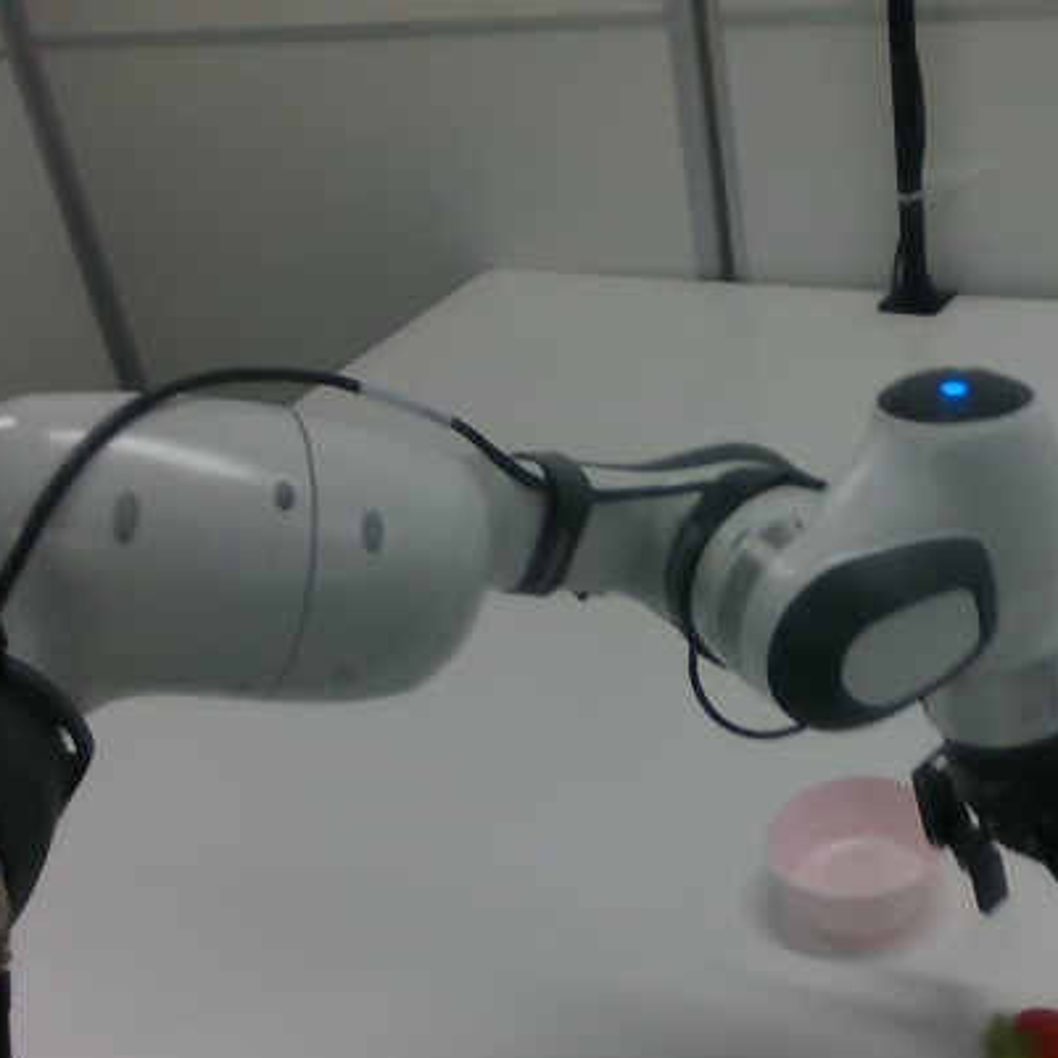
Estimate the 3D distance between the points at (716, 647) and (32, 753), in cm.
32.0
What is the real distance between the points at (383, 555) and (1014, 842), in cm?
43.6
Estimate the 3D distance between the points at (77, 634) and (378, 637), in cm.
10.0
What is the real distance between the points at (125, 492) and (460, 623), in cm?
13.1
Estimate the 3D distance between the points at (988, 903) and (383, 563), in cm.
49.1
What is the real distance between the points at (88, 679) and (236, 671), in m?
0.05
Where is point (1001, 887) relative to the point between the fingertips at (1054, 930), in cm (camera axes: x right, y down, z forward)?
-2.5, -2.0, 2.4
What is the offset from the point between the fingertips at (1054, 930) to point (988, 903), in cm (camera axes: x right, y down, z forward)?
-3.4, -1.2, 1.8
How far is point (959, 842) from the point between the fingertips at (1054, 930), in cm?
7.2
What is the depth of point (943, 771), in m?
0.88
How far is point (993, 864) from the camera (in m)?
0.91
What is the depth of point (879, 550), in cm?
68.3
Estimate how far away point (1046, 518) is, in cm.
71.3
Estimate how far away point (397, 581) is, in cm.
56.3
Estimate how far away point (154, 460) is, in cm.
53.0
